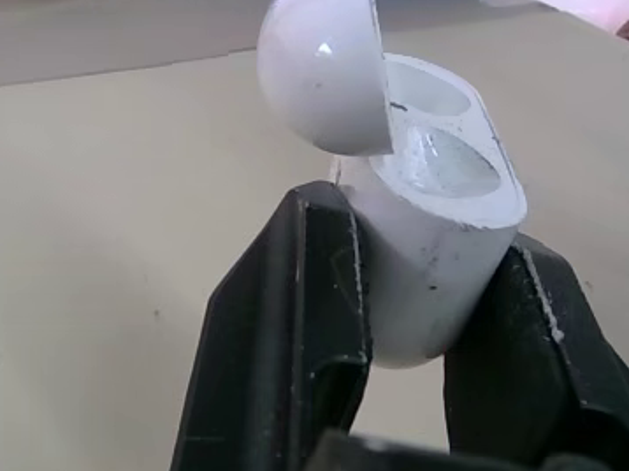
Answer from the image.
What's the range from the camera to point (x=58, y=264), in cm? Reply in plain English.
Point (x=58, y=264) appears at a camera distance of 21.1 cm.

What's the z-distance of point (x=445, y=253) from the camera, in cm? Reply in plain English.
Point (x=445, y=253) appears at a camera distance of 7.2 cm.

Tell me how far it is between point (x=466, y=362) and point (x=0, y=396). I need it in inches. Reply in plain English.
Measured in 3D, the distance from point (x=466, y=362) to point (x=0, y=396) is 5.3 in.

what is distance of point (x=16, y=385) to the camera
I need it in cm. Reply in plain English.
The camera is separated from point (x=16, y=385) by 17.5 cm.

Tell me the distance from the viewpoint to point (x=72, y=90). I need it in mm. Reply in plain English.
The camera sees point (x=72, y=90) at a depth of 301 mm.

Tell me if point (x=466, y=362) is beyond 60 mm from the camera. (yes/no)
yes

